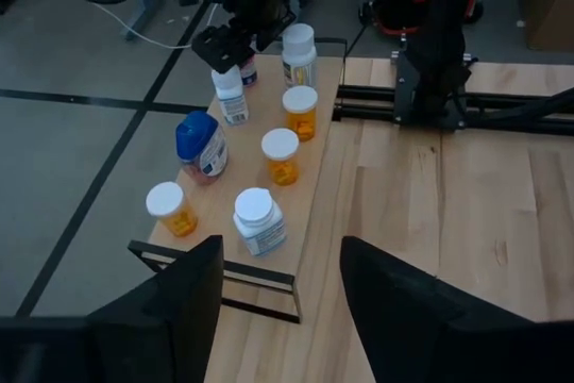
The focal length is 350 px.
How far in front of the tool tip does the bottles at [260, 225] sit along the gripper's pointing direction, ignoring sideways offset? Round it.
9 in
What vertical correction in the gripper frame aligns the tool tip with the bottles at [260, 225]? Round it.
down by 4 in
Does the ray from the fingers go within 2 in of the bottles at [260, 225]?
nope
